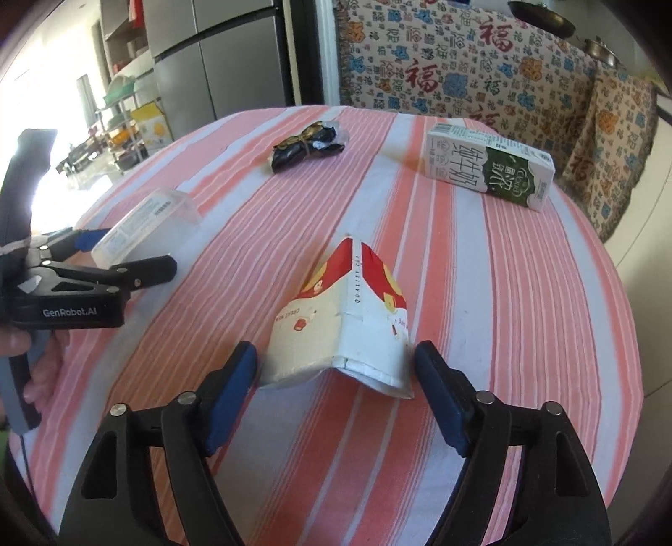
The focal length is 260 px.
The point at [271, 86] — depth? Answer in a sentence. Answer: The z-distance from the camera to the point at [271, 86] is 818 mm.
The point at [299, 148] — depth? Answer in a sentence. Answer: The z-distance from the camera to the point at [299, 148] is 219 mm.
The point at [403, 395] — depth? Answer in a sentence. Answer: The z-distance from the camera to the point at [403, 395] is 100 mm.
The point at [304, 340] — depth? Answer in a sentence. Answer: The z-distance from the camera to the point at [304, 340] is 101 mm.
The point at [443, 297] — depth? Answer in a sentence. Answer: The z-distance from the camera to the point at [443, 297] is 137 mm.
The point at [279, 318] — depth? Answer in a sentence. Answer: The z-distance from the camera to the point at [279, 318] is 126 mm.
